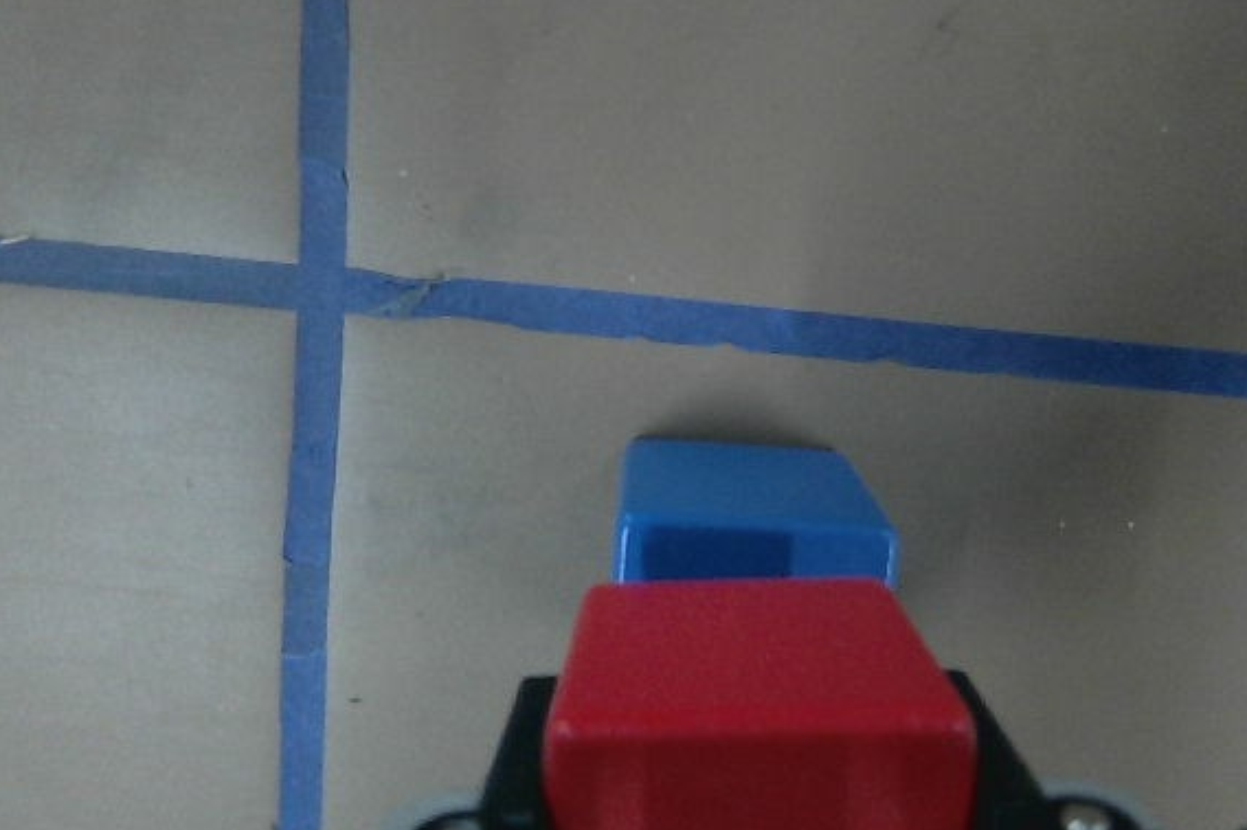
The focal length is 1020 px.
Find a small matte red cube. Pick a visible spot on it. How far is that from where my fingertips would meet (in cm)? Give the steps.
Where the fingertips would meet: at (740, 727), depth ≈ 16.0 cm
Small matte red cube: at (756, 732), depth ≈ 12.8 cm
Forward = object depth − fingertip depth = 12.8 − 16.0 = -3.2 cm
Right of the fingertips ≈ 0.0 cm
Down from the fingertips ≈ -1.1 cm
Distance = √(forward² + right² + down²) = √((-3.2)² + 0.0² + (-1.1)²) = 3.4 cm
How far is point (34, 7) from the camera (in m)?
0.205
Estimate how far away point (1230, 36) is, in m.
0.208
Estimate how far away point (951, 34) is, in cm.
20.7
